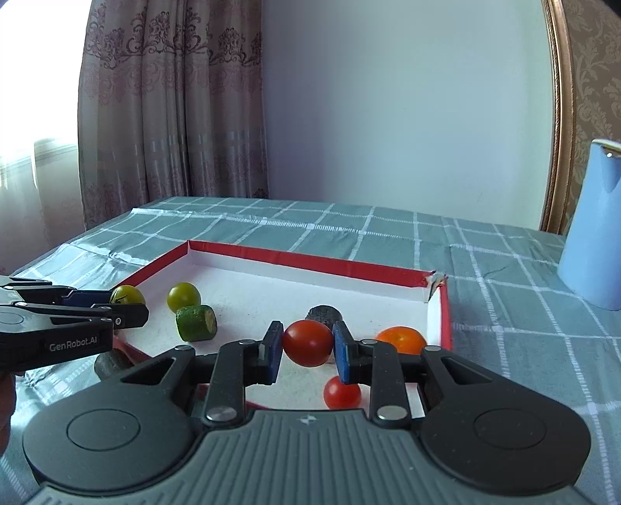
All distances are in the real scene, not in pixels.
| range the point at column 219, row 398 to the point at column 392, row 185 | 114.1 cm. |
| depth to the point at column 247, row 80 | 116.9 cm. |
| distance from the point at column 247, row 80 to the point at column 230, row 309 | 126.5 cm. |
| the point at column 84, row 305 distance from lens | 18.0 cm. |
| the point at column 437, row 310 range from camera | 25.5 cm. |
| distance camera to the point at column 230, row 309 | 29.2 cm. |
| the point at column 84, row 305–the point at column 269, row 72 distance | 135.0 cm. |
